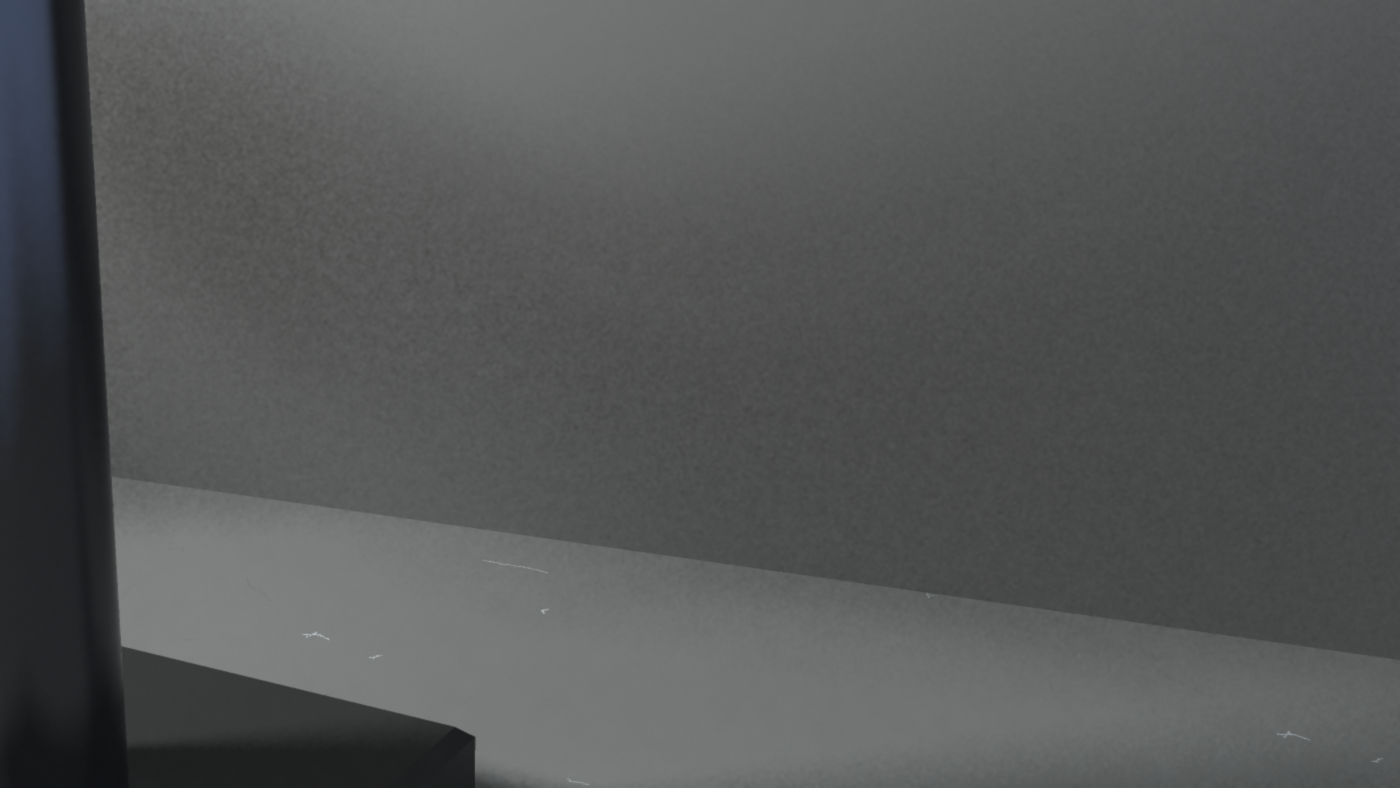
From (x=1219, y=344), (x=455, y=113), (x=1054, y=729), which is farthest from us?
(x=455, y=113)

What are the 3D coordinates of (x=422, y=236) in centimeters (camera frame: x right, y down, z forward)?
(-5.0, -2.9, 34.0)

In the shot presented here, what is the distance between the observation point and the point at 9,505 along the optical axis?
206mm

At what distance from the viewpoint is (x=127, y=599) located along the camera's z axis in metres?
0.32

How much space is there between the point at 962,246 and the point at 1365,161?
6.5cm

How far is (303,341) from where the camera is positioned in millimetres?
352

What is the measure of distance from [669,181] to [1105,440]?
8.7cm

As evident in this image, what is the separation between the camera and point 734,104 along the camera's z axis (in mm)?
319

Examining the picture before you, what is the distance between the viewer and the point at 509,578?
0.33m

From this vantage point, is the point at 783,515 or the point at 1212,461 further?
the point at 783,515

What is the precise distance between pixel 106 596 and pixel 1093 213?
0.558ft

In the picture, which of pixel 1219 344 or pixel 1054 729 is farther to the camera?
pixel 1219 344

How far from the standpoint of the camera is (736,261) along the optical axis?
1.072 feet

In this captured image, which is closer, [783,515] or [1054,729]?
[1054,729]

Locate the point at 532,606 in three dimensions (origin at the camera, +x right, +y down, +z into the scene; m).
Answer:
(-0.029, 0.037, 0.323)

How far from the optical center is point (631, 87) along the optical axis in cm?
32.2

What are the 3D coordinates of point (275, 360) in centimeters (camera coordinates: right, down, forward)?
(-8.0, -0.6, 35.5)

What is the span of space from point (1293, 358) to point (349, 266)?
6.58 inches

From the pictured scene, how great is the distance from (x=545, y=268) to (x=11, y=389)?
0.470 ft

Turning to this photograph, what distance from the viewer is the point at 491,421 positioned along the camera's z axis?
0.35m

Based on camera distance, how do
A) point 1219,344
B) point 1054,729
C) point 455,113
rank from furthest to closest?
1. point 455,113
2. point 1219,344
3. point 1054,729

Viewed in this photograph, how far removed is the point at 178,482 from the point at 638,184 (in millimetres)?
114

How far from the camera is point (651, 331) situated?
334 millimetres
